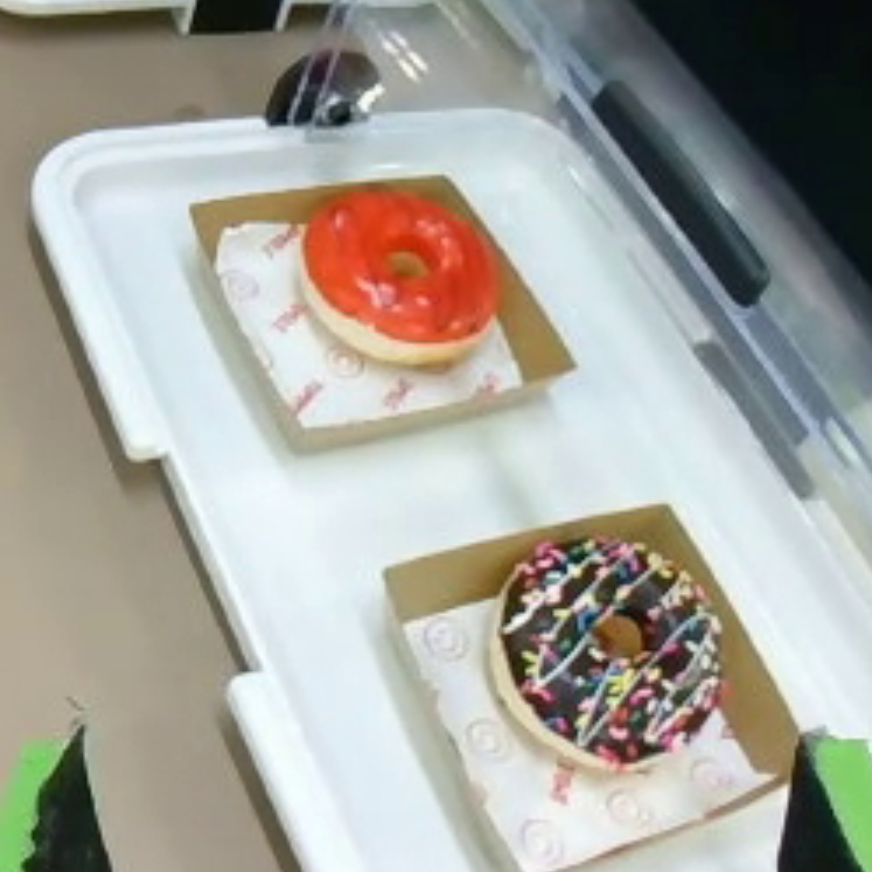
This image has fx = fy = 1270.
The red-glazed donut at <400, 281> width? Tell me briefly.
That'd be about 9 cm.
Can you tell me which is farther away, the sprinkled donut at <611, 635> or the red-glazed donut at <400, 281>? Tell me briefly.
The red-glazed donut lies farther out.
